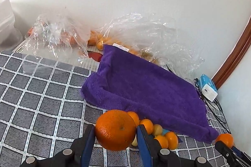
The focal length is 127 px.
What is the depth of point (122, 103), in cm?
24.1
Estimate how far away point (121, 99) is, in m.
0.24
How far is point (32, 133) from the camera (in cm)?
16.4
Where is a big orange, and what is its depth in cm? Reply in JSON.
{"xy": [114, 129], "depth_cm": 10.8}
